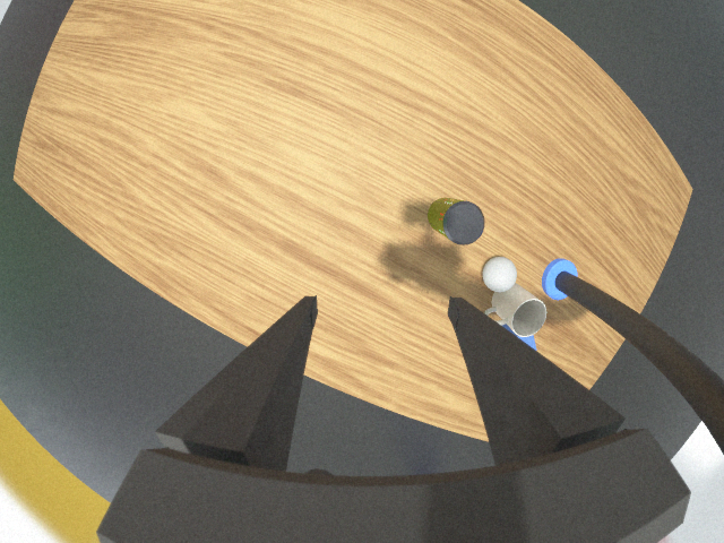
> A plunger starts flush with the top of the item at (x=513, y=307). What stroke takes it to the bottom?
3.7 inches
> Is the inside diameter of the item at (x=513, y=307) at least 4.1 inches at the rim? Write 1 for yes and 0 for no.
0
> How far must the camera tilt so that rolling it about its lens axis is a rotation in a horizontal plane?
16 deg
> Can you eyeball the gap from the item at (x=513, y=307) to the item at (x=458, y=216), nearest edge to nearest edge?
6.1 inches
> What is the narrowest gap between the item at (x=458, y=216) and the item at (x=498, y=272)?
3.3 inches
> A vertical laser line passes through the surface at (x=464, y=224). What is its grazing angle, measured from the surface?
90 deg
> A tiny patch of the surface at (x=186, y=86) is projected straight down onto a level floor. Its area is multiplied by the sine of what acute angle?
90 deg
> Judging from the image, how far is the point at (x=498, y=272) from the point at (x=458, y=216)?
6.2 inches
